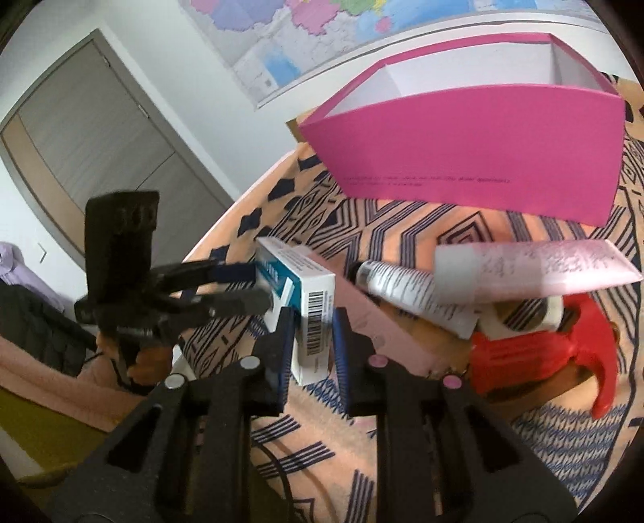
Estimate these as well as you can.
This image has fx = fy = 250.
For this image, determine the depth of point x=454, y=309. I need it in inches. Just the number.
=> 4.9
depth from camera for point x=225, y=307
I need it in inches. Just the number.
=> 5.9
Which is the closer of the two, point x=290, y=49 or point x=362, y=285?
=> point x=362, y=285
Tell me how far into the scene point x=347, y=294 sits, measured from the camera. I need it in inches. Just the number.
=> 6.7
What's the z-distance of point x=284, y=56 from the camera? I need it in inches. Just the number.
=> 17.7
